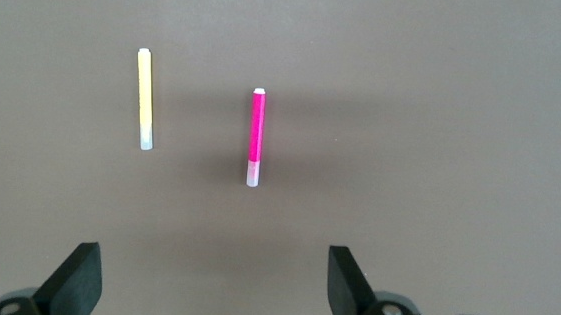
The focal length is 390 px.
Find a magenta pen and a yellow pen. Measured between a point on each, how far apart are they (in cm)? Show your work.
Magenta pen: at (256, 134), depth ≈ 51.0 cm
Yellow pen: at (145, 97), depth ≈ 50.6 cm
Offset in the image plane ≈ 15.3 cm
Depth offset = 51.0 - 50.6 = 0.4 cm
Total distance = sqrt(offset in the image plane^2 + depth offset^2) = sqrt(15.3^2 + 0.4^2) = 15.3 cm
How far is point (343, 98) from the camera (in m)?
0.508
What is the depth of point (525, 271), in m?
0.550
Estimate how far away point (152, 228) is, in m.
0.549
